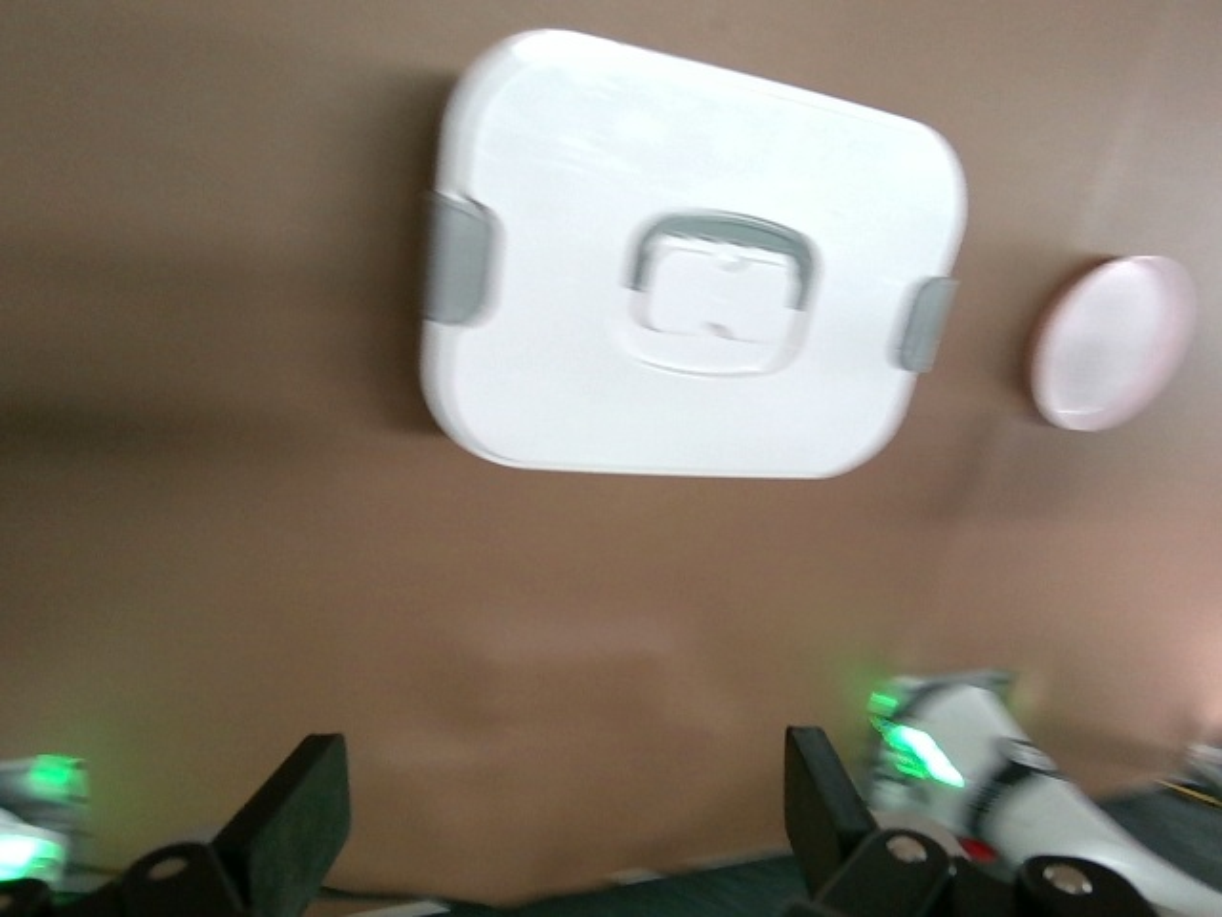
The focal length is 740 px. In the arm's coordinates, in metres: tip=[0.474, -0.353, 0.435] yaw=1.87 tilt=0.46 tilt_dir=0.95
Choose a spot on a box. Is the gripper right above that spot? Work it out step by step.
Box: at (695, 258)
Going straight down, the gripper lands at: (447, 364)
Error right in the image ≈ 0.151 m
Error up in the image ≈ 0.048 m
Image right, in the arm's axes = (cos(yaw), sin(yaw)) = (cos(1.87), sin(1.87)) = (-0.295, 0.956)
Image up, in the arm's axes = (-sin(yaw), cos(yaw)) = (-0.956, -0.295)
Move = error right * image right + error up * image up = 0.151 * (-0.295, 0.956) + 0.048 * (-0.956, -0.295) = (-0.090, 0.130) m
Goal = tip + move = (0.474, -0.353) + (-0.090, 0.130) = (0.384, -0.223) m
Distance to move = sqrt((-0.090)^2 + 0.130^2) = 0.158 m
Lined up (within 0.02 m)? 0.158 >= 0.02, so no
